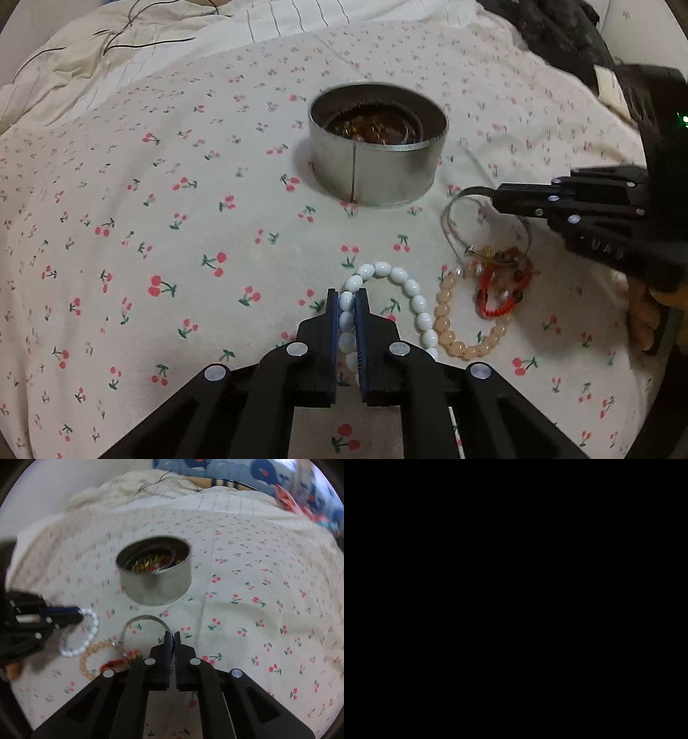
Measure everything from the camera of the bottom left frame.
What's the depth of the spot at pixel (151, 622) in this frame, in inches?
That's 5.6 in.

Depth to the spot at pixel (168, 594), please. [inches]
Close to 5.9 in.

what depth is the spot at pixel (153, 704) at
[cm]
Roughly 9.0 cm.

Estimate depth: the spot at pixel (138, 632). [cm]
Roughly 13.6 cm from the viewpoint.

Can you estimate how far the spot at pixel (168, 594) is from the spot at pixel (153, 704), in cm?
roughly 11.5 cm

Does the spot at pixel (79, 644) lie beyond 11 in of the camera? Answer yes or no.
No

